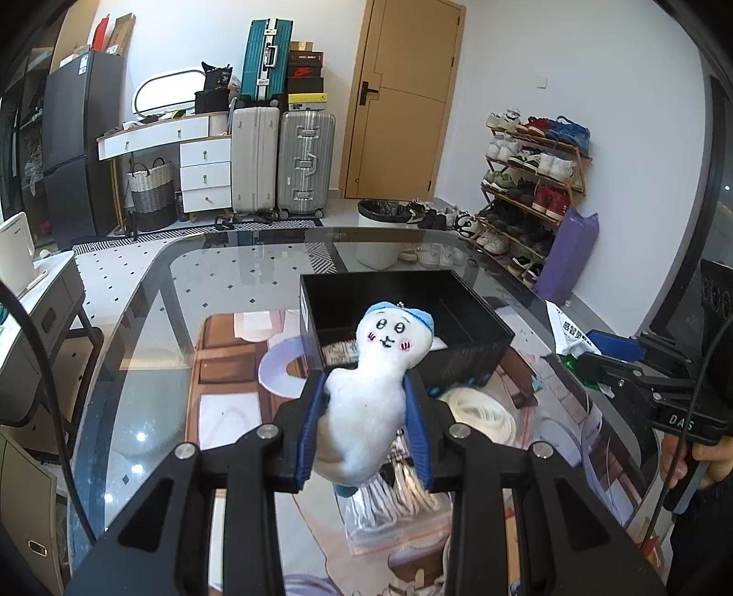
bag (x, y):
481,413
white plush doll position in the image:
374,385
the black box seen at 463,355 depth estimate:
8.7 inches
